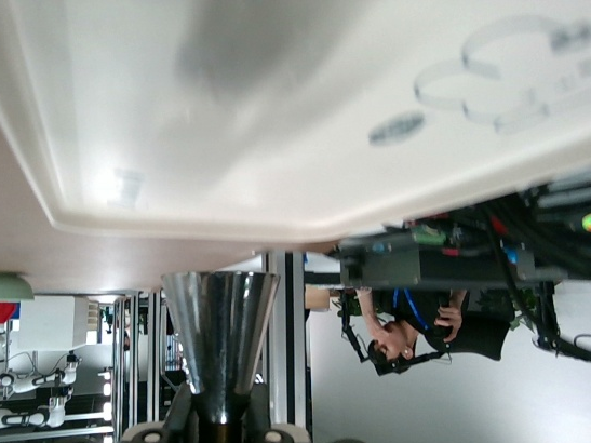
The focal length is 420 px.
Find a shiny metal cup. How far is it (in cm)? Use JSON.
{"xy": [219, 310], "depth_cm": 12.8}
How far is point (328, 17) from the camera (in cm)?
10.0
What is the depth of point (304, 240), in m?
0.39
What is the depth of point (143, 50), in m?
0.11
